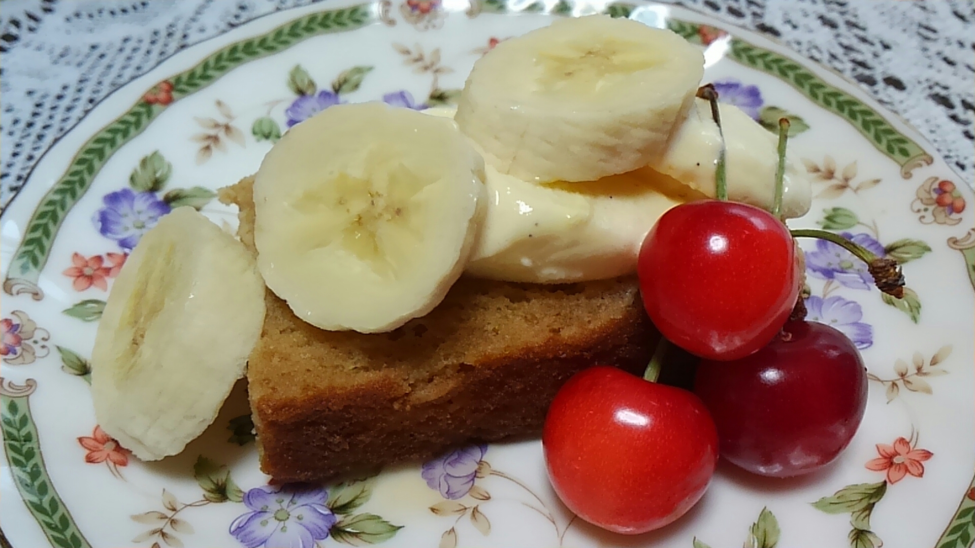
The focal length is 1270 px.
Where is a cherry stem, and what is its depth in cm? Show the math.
Location: (717, 116)
Opposite edges: (709, 84), (723, 201)
Apparent size = √((723 - 709)² + (201 - 84)²) = 118 px
Actual size ≈ 1.7 cm
Distance = focal length × actual size / apparent size = 1270 × 1.7 / 118 = 18.3 cm
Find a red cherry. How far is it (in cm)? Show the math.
Location: (628, 450)
Opposite edges: (546, 417), (708, 482)
Apparent size = √((708 - 546)² + (482 - 417)²) = 175 px
Actual size ≈ 2.4 cm
Distance = focal length × actual size / apparent size = 1270 × 2.4 / 175 = 17.4 cm
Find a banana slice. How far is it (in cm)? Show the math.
Location: (175, 334)
Opposite edges: (134, 452), (213, 224)
Apparent size = √((213 - 134)² + (452 - 224)²) = 241 px
Actual size ≈ 3.4 cm
Distance = focal length × actual size / apparent size = 1270 × 3.4 / 241 = 17.9 cm
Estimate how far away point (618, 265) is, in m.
0.186
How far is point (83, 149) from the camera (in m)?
0.217
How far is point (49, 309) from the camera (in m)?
0.199
